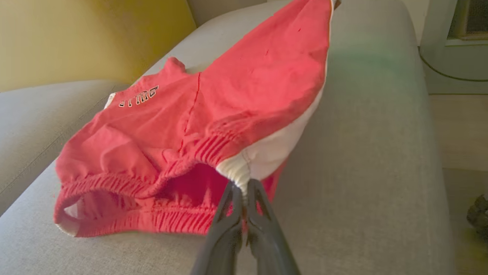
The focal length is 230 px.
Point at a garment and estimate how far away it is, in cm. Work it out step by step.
Position in the image: (124, 180)
Endpoints: (54, 218), (325, 69)
Size in pixels = √((325 - 54)² + (218 - 69)²) = 309 px
Real size ≈ 24.6 cm
Depth = focal length · real size / size in pixels = 230 · 24.6 / 309 = 18.3 cm
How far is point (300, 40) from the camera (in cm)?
22.1
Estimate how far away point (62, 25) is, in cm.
60.1
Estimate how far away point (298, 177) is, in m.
0.202
